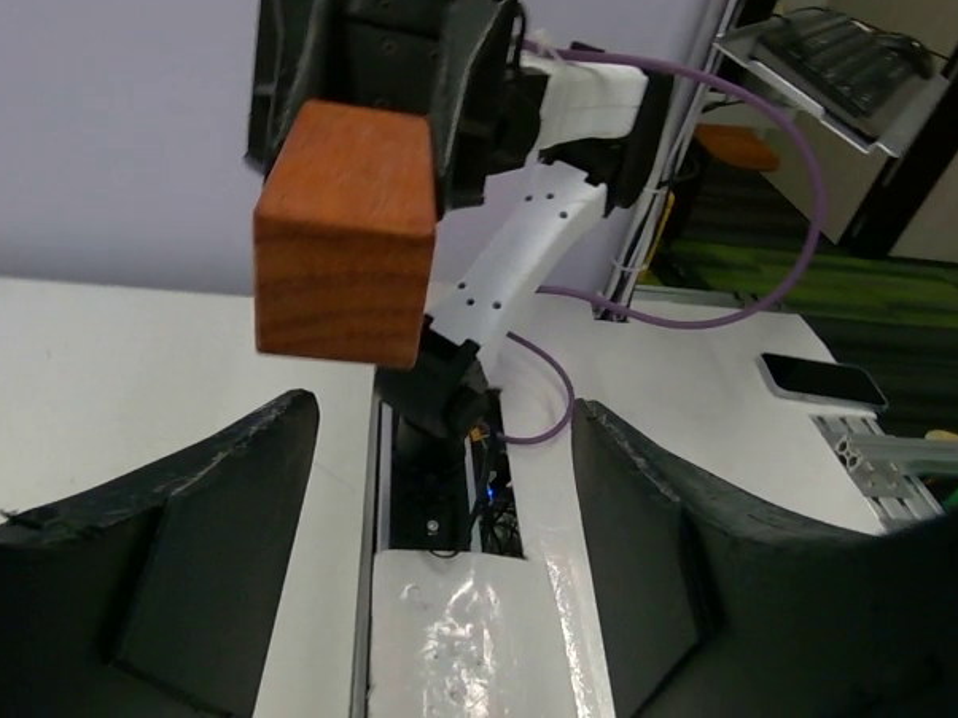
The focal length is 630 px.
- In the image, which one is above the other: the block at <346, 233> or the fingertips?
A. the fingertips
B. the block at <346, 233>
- B. the block at <346, 233>
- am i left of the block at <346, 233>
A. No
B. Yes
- A. No
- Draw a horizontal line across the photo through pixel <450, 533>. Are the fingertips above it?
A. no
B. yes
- B. yes
